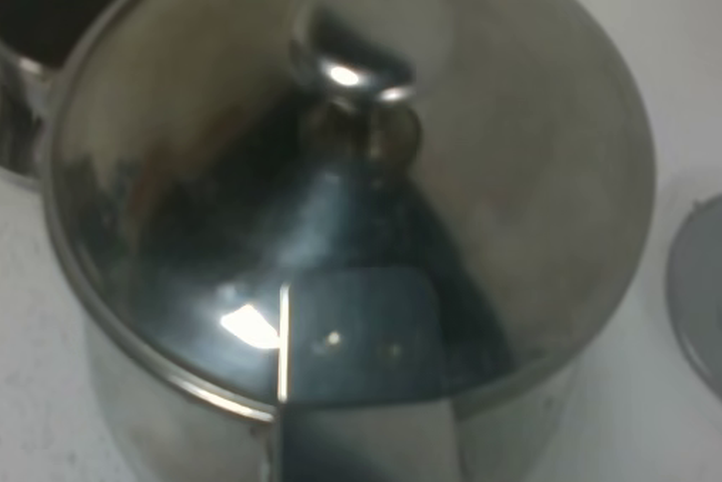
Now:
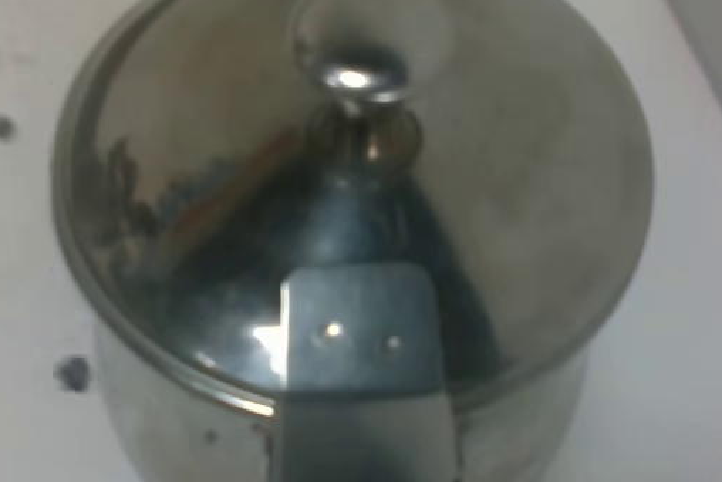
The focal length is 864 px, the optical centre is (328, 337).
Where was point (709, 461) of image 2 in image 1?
out of view
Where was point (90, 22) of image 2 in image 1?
out of view
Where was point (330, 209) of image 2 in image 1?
moved
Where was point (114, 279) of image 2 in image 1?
moved
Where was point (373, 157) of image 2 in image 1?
moved
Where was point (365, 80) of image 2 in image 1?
moved
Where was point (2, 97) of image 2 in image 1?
out of view
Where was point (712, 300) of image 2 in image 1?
out of view
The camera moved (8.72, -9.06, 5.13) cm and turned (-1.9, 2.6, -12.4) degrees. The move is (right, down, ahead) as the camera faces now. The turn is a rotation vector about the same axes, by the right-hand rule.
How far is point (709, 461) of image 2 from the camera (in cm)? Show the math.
In image 1: out of view, so can't triangulate
Depth by eye ≈ 30.9 cm
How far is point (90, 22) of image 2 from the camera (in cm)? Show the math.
In image 1: out of view, so can't triangulate
Depth by eye ≈ 27.6 cm
